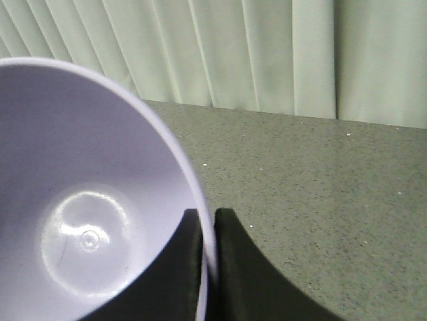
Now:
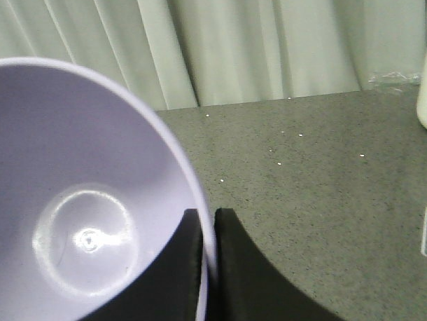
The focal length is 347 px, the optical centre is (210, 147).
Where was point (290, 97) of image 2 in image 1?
out of view
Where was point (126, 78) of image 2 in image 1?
[254, 72]
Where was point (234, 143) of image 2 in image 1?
[388, 187]
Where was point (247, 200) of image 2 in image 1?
[407, 292]
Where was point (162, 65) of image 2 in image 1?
[303, 63]
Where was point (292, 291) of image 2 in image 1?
on the gripper
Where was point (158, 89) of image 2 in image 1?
[290, 89]
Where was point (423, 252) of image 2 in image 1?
out of view
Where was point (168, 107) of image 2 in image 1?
[297, 112]
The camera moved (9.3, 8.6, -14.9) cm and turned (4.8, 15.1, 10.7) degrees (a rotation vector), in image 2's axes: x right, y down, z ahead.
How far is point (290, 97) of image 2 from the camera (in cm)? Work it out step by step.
Same point in image 1: out of view, so can't triangulate
Depth by eye ≈ 88.9 cm
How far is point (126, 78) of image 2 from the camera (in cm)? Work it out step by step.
Same point in image 1: (254, 72)
Lens distortion: small
Corrected for the turn = (254, 72) rotated by (-4.8, -15.1, -10.7) degrees = (151, 103)
Parallax in x = 151 − 126 = 25 px
Pixels from centre = 151 − 210 = -59 px
Depth = (focal length × move right − pixels from centre × move ahead) ÷ parallax = (347 × 9.3 − (-59) × (-14.9)) ÷ 25 = (3227.1 − 879.1) ÷ 25 = 2348 ÷ 25 = 93.9 cm
